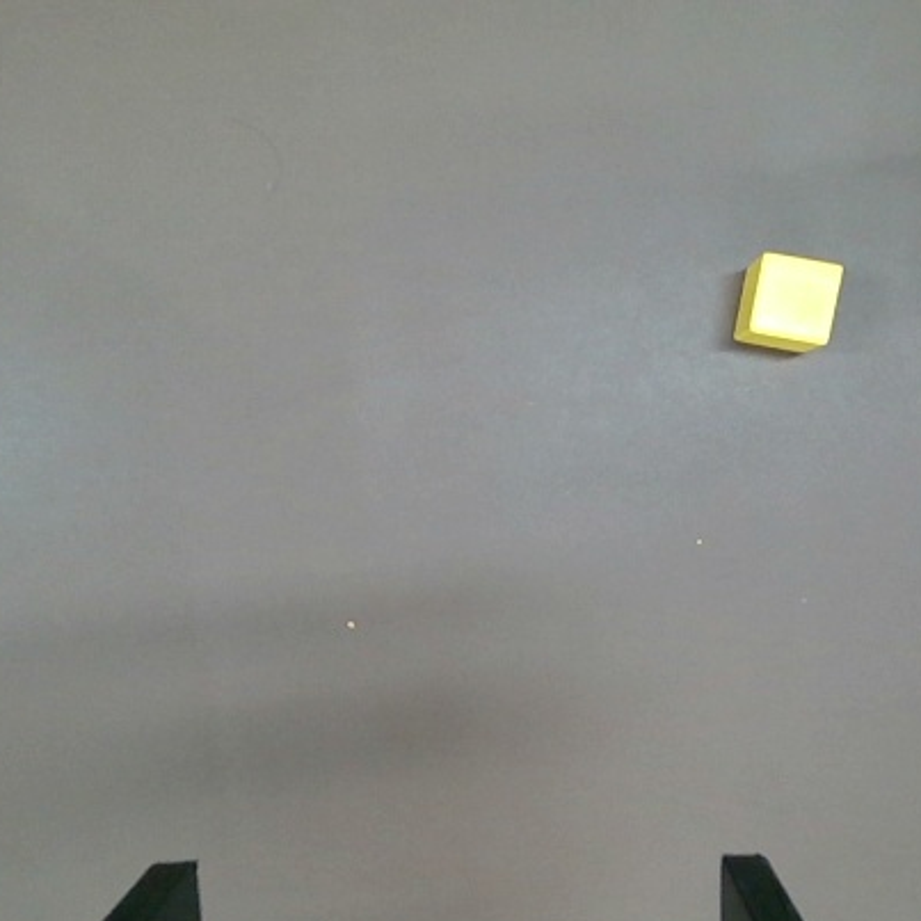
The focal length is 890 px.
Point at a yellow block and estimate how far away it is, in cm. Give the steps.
Position in the image: (791, 295)
Opposite edges: (743, 295), (835, 311)
Apparent size = √((835 - 743)² + (311 - 295)²) = 93 px
True size ≈ 5.5 cm
Distance = focal length · true size / apparent size = 890 · 5.5 / 93 = 52.6 cm
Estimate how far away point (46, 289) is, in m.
0.59
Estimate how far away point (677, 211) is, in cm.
57.2
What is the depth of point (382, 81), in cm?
56.9
